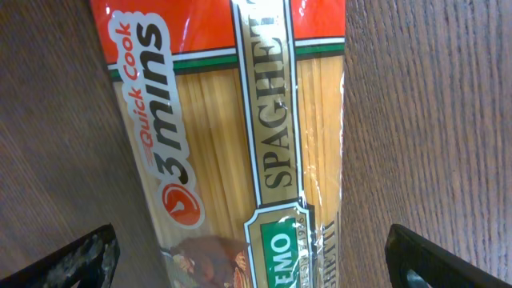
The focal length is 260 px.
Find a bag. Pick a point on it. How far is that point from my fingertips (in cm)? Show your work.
Where the fingertips would meet: pixel (253, 238), depth ≈ 9.5 cm
Bag: pixel (226, 67), depth ≈ 7.5 cm
Forward = object depth − fingertip depth = 7.5 − 9.5 = -2.0 cm
Right of the fingertips ≈ -0.8 cm
Down from the fingertips ≈ -5.7 cm
Distance = √(forward² + right² + down²) = √((-2.0)² + (-0.8)² + (-5.7)²) = 6.1 cm
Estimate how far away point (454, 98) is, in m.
0.099
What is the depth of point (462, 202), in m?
0.111
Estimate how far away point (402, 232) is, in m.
0.081
